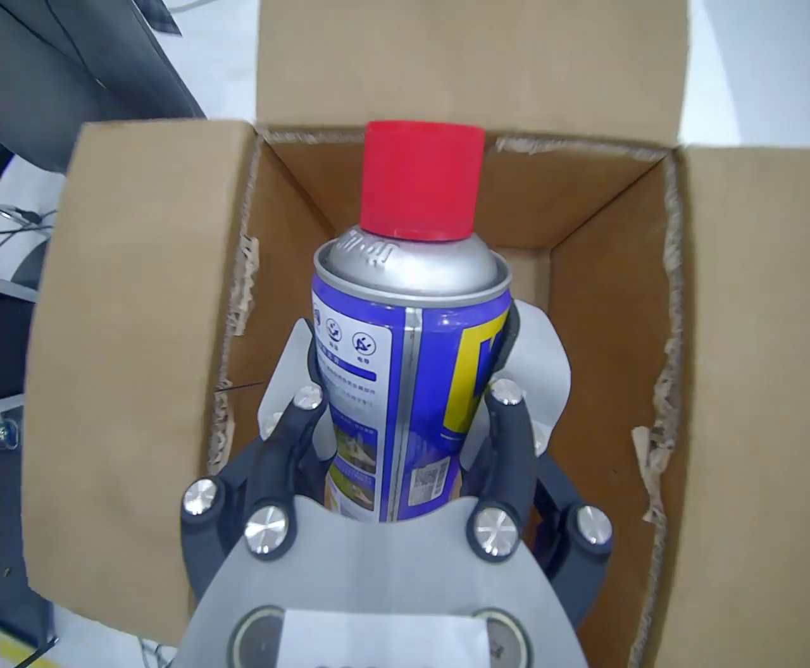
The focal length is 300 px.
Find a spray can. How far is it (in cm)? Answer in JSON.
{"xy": [405, 380], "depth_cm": 8.5}
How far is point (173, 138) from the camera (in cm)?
16.5
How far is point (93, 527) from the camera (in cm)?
15.2
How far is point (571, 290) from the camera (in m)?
0.241
